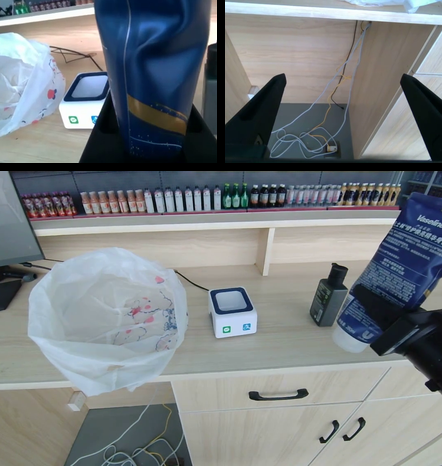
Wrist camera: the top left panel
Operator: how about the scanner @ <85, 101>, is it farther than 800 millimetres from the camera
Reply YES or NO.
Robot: NO
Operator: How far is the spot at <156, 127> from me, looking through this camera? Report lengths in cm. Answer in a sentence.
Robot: Along the camera's viewing axis, the spot at <156, 127> is 6.0 centimetres out.
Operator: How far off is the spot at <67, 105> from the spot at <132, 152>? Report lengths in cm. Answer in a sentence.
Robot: The vector from the spot at <132, 152> to the spot at <67, 105> has a length of 27.5 centimetres.
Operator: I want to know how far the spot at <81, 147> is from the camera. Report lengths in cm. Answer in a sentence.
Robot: Relative to the camera, the spot at <81, 147> sits at a depth of 32.1 centimetres.
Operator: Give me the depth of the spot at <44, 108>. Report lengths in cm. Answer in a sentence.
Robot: The z-distance from the camera to the spot at <44, 108> is 40.9 centimetres.
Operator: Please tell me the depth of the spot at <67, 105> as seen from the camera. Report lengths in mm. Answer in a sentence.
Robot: The z-distance from the camera to the spot at <67, 105> is 329 millimetres.
